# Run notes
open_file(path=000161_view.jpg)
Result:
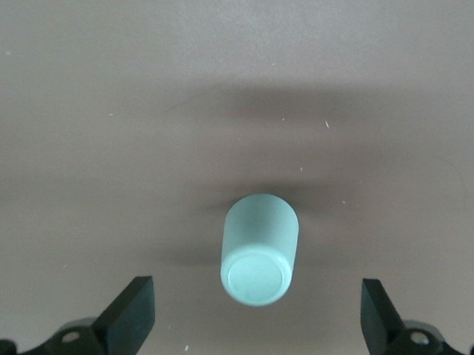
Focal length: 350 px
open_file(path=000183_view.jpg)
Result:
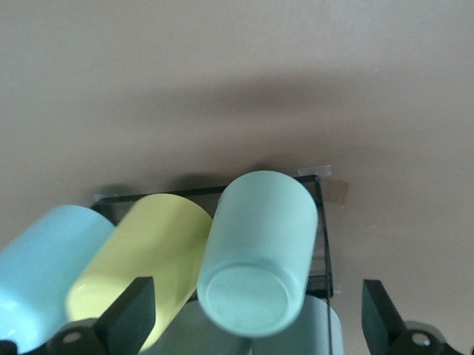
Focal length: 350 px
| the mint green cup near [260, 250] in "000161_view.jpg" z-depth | 26.7 centimeters |
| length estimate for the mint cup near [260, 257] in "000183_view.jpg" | 10.5 centimeters |
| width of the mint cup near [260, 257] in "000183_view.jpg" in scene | 6.2 centimeters |
